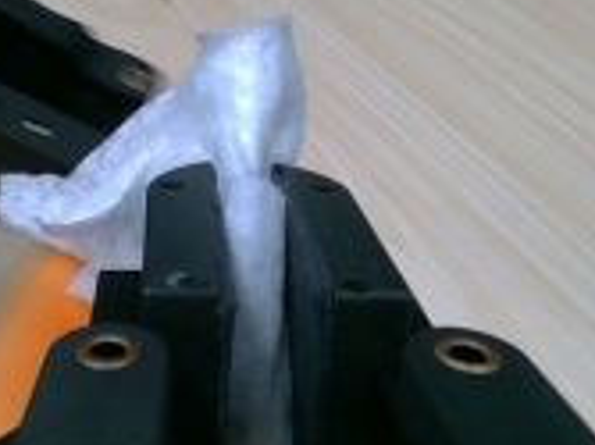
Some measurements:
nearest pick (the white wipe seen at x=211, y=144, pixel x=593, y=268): The white wipe seen at x=211, y=144
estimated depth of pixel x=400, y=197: 298 millimetres
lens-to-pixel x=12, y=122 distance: 136 millimetres
